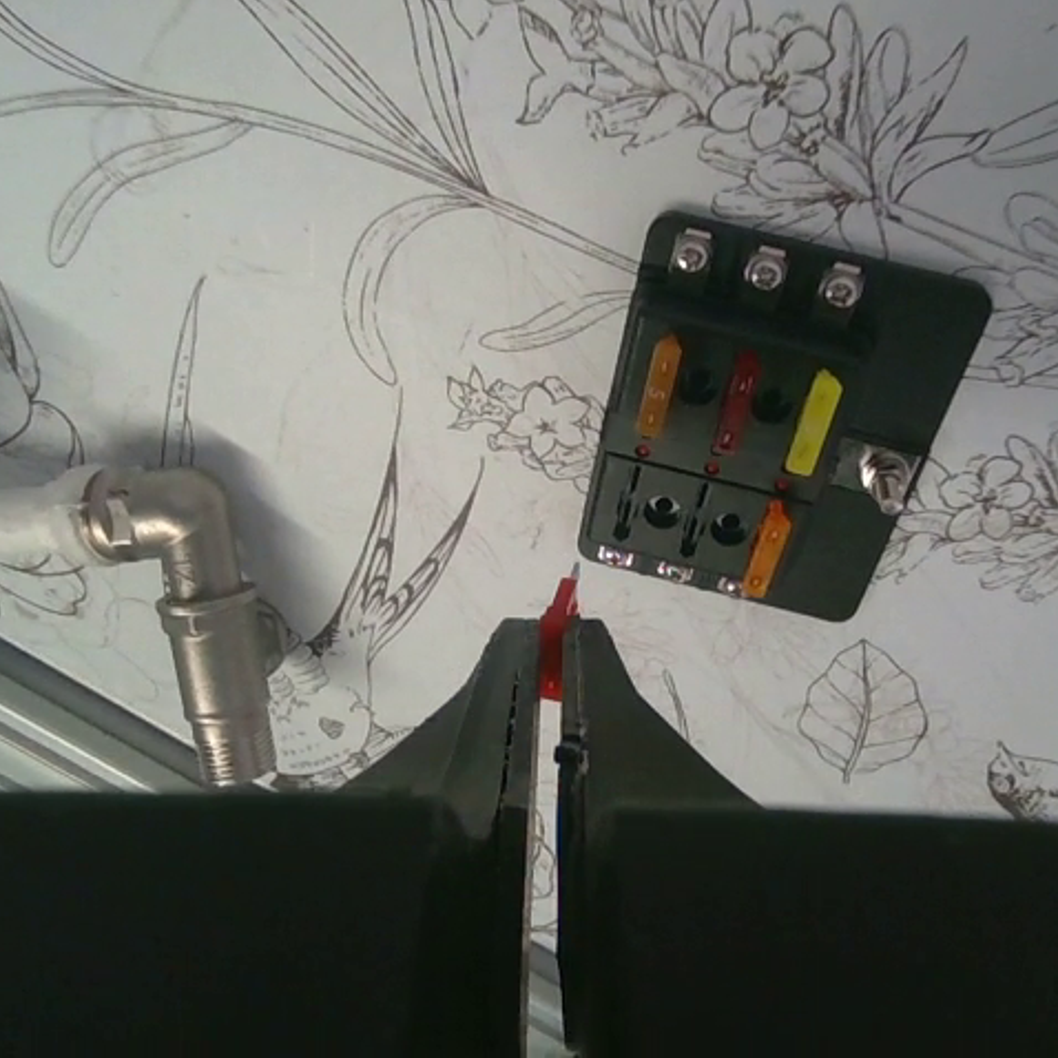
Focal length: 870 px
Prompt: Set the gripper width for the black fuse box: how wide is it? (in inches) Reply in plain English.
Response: Probably around 2.8 in.

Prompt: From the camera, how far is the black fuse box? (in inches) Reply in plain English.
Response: Maybe 6.7 in.

